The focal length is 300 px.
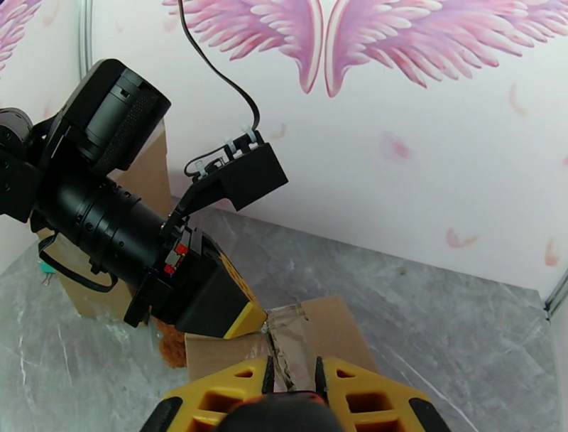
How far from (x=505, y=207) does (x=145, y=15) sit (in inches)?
30.82

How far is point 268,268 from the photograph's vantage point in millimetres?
495

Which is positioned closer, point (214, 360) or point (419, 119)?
point (214, 360)

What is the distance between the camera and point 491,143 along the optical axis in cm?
37.9

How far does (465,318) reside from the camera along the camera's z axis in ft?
1.353

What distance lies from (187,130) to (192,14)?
0.782 feet

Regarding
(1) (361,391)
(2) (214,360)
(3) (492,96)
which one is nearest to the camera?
(1) (361,391)

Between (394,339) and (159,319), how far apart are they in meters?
0.328

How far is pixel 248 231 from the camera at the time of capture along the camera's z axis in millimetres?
572

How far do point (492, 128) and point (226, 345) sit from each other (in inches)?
18.02

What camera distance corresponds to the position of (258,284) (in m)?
0.464

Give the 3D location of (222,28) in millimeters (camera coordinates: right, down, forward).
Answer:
(-122, -327, 428)

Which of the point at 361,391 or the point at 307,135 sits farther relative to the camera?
the point at 307,135

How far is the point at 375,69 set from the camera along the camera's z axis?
39.4 cm

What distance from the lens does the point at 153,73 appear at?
51.1 centimetres

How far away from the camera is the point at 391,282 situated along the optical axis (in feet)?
1.580

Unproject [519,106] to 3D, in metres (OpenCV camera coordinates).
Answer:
(0.351, -0.173, 0.330)

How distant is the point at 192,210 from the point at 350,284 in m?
0.341

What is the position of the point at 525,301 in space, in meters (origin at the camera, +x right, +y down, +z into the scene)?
(0.465, 0.167, 0.434)

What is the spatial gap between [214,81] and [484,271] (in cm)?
62.2

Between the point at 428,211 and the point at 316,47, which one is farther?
the point at 428,211

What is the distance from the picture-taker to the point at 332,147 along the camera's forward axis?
480mm

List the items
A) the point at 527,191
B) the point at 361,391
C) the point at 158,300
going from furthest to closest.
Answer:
the point at 527,191, the point at 158,300, the point at 361,391
